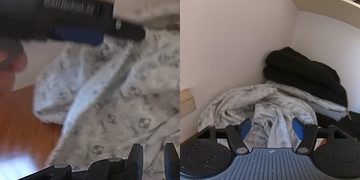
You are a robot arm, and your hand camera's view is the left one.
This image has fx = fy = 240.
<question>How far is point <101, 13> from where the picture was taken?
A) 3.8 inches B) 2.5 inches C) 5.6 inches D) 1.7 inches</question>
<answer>C) 5.6 inches</answer>
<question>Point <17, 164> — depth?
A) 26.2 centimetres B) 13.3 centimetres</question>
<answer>A) 26.2 centimetres</answer>
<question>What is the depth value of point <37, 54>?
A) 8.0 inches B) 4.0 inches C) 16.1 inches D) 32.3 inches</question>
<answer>C) 16.1 inches</answer>
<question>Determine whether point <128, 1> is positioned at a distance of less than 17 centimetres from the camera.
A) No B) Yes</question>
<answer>A) No</answer>
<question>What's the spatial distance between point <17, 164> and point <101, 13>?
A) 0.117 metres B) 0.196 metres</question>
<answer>B) 0.196 metres</answer>
